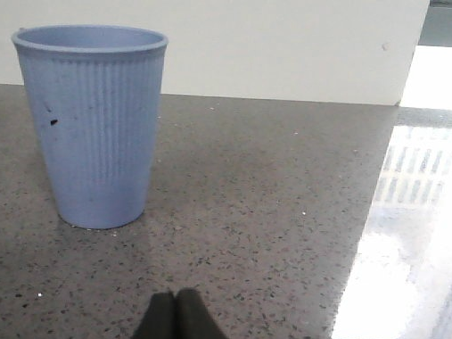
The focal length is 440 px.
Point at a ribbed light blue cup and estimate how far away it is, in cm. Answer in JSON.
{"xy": [94, 125], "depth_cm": 22.9}
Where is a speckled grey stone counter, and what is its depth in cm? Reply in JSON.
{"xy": [266, 224], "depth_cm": 28.4}
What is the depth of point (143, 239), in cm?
26.3
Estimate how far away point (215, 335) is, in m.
0.087
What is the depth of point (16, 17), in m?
0.517
